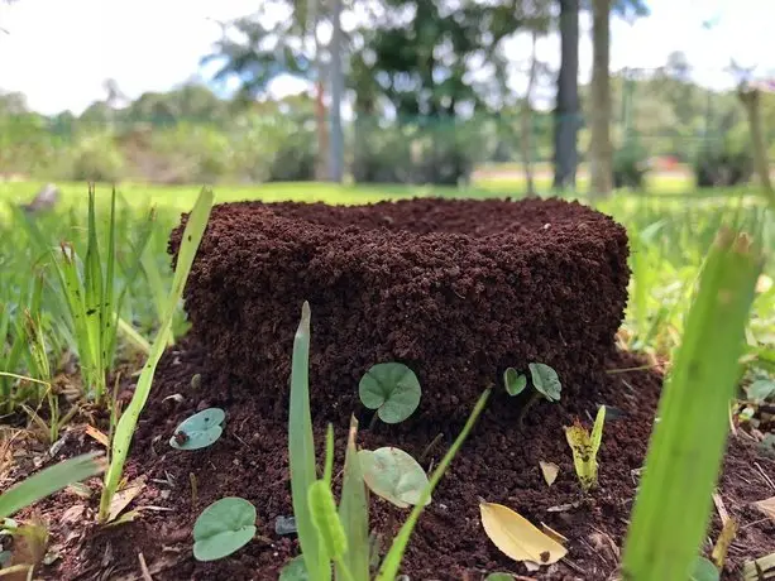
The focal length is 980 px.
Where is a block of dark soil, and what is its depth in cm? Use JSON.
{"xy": [408, 293], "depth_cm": 23.2}
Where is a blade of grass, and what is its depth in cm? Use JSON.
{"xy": [157, 349], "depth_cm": 22.2}
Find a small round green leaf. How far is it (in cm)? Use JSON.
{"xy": [393, 475], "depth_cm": 21.0}
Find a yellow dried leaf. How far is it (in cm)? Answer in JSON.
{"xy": [518, 536], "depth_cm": 21.4}
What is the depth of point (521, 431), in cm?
24.8
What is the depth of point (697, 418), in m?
0.152
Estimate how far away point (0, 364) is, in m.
0.276
